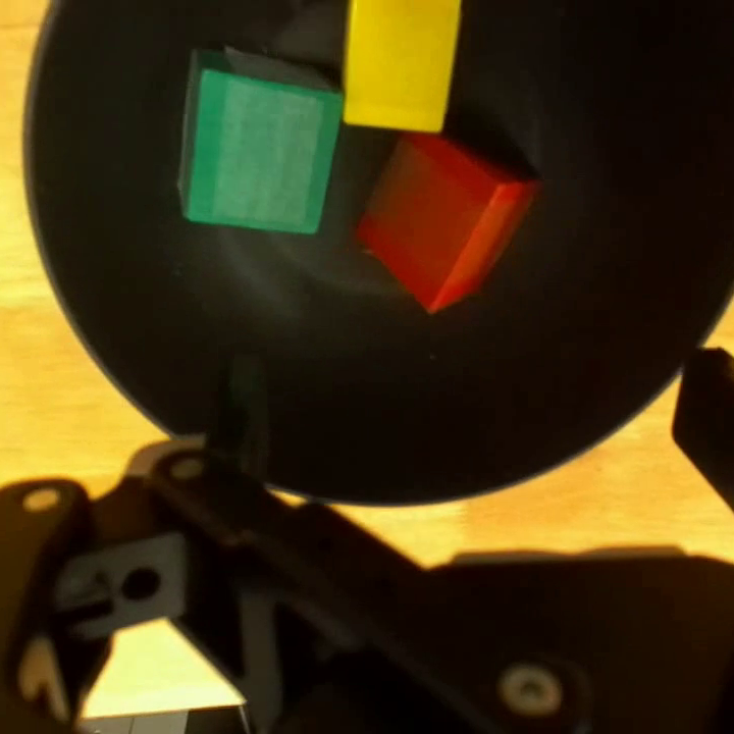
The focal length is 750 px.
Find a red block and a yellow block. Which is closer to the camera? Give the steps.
Red block: pixel (442, 220), depth: about 21.5 cm
Yellow block: pixel (402, 61), depth: about 18.8 cm
Compare the depths: 18.8 < 21.5
Closer: yellow block
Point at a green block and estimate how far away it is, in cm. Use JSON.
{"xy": [263, 148], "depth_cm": 19.5}
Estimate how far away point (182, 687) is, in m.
0.338
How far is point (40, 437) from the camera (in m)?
0.277
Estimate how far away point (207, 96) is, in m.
0.185
